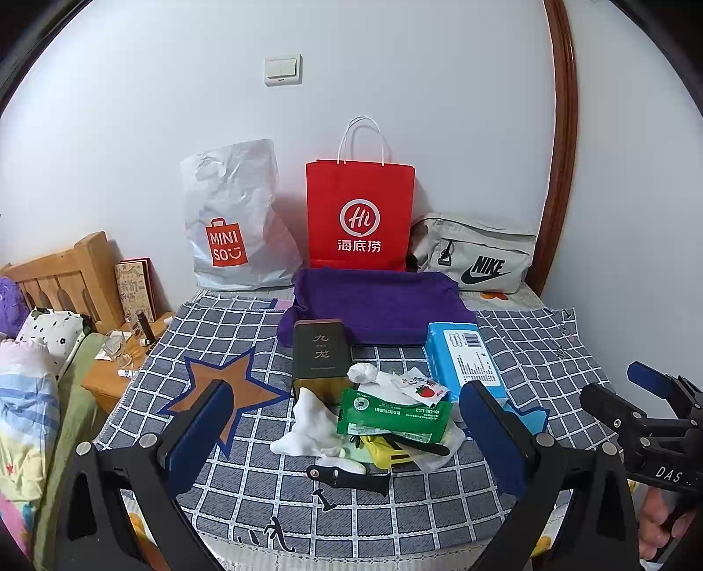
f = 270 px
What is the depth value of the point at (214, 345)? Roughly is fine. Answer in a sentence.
The depth is 17 inches.
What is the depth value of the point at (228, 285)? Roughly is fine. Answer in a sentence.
The depth is 23 inches.
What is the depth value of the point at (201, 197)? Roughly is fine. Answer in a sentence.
The depth is 17 inches.
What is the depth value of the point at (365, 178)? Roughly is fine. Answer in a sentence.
The depth is 20 inches.
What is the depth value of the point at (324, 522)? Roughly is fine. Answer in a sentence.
The depth is 9 inches.
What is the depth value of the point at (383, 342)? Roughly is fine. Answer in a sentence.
The depth is 18 inches.
